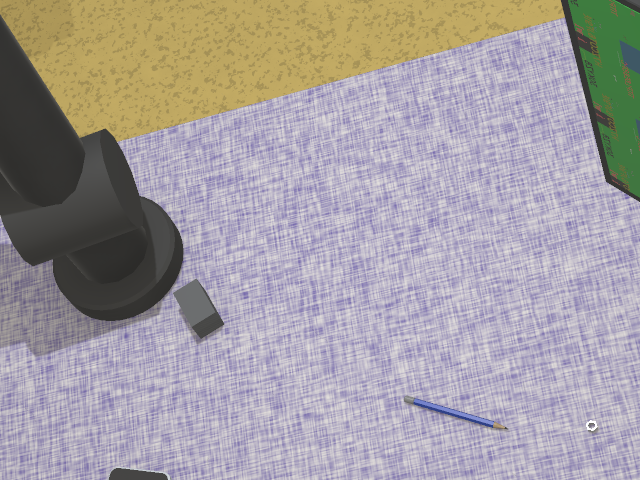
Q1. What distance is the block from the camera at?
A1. 1.70 meters

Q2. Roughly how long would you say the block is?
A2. 0.06 meters

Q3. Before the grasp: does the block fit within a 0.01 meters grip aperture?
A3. no

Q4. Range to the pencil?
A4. 1.59 meters

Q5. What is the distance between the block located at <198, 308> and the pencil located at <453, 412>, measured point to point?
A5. 0.30 meters

